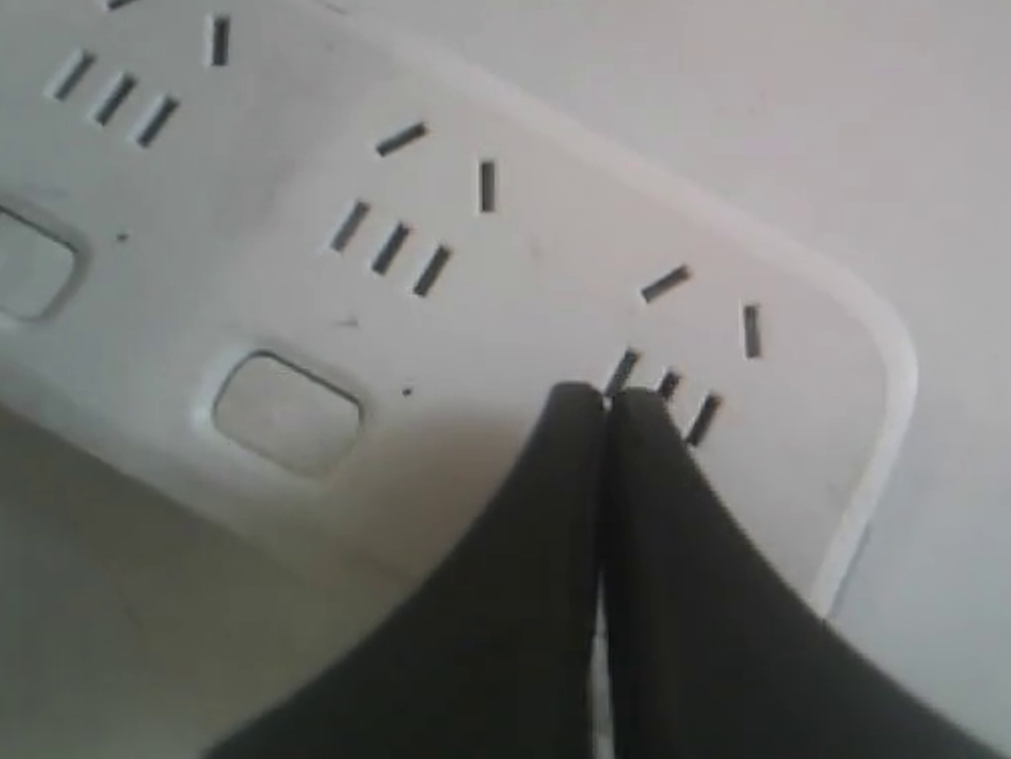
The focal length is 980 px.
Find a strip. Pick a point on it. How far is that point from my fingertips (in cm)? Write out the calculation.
Where the fingertips would meet: at (606, 511), depth ~ 12.0 cm
Strip: at (377, 201), depth ~ 13.9 cm
Forward = object depth - fingertip depth = 13.9 - 12.0 = 1.9 cm
Right of the fingertips ~ -3.2 cm
Down from the fingertips ~ -3.9 cm
Straight-line distance = sqrt(forward**2 + right**2 + down**2) = sqrt(1.9**2 + (-3.2)**2 + (-3.9)**2) = 5.4 cm
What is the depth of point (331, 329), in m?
0.13
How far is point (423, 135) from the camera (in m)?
0.14
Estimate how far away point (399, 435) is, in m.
0.13
